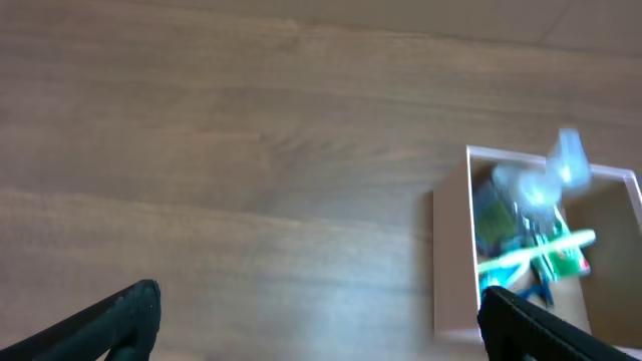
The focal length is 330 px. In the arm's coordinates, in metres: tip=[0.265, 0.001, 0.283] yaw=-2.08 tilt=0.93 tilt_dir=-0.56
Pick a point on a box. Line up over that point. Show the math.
Box: pixel (598, 299)
Where the gripper would land: (299, 333)
Gap right in the image ≈ 0.340 m
Gap up in the image ≈ 0.039 m
Image right, in the arm's axes = (cos(yaw), sin(yaw)) = (cos(-2.08), sin(-2.08)) = (-0.487, -0.873)
Image up, in the arm's axes = (-sin(yaw), cos(yaw)) = (0.873, -0.487)
Move = gap right × image right + gap up × image up = 0.340 × (-0.487, -0.873) + 0.039 × (0.873, -0.487) = (-0.132, -0.316) m
Goal = tip + move = (0.265, 0.001) + (-0.132, -0.316) = (0.133, -0.315) m
Distance to move = √((-0.132)² + (-0.316)²) = 0.342 m
Lined up to begin with (within 0.02 m)? 0.342 ≥ 0.02, so no
